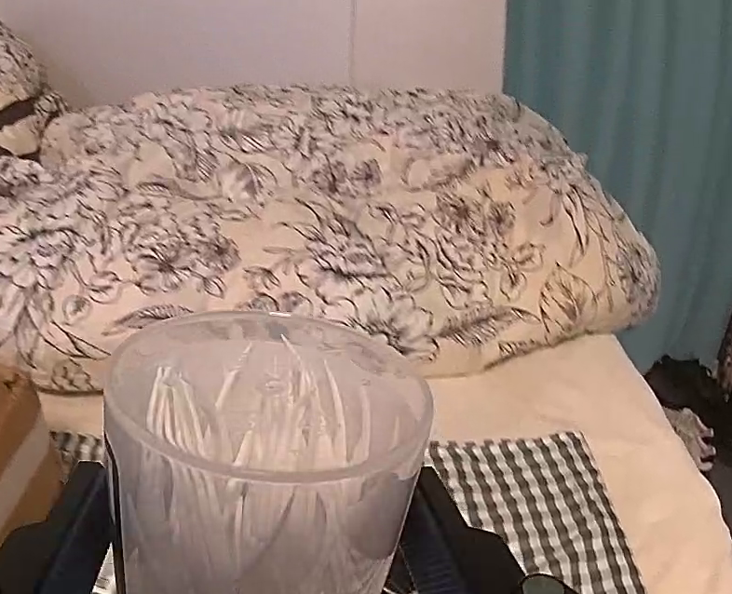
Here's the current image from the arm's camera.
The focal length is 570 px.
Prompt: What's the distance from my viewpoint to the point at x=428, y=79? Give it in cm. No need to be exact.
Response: 121cm

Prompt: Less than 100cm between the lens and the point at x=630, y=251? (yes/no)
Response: yes

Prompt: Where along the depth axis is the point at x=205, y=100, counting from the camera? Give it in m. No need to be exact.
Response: 0.82m

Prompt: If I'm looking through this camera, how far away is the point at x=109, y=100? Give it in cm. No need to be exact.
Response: 120cm

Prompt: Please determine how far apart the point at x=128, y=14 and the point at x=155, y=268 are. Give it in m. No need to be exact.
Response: 0.85m

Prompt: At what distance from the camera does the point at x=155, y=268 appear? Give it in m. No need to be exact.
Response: 0.60m

